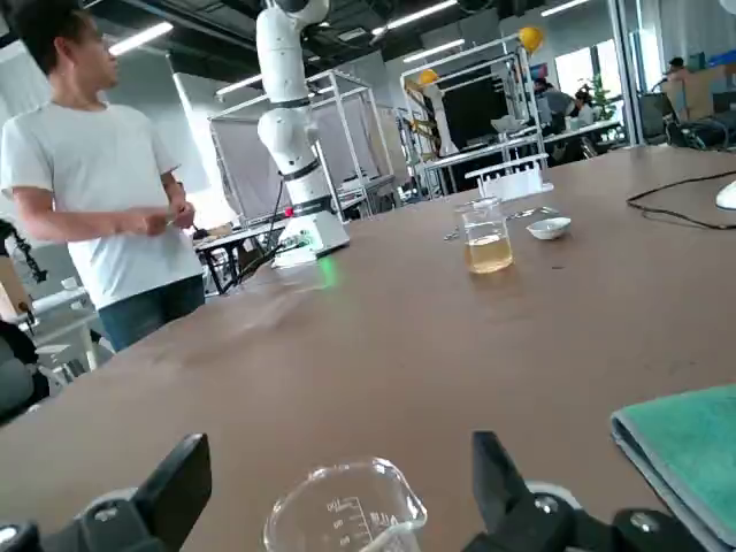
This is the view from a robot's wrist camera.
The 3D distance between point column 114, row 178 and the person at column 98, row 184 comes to 1.9 in.
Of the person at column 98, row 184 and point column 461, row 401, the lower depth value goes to point column 461, row 401.
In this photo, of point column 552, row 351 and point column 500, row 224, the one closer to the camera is point column 552, row 351.
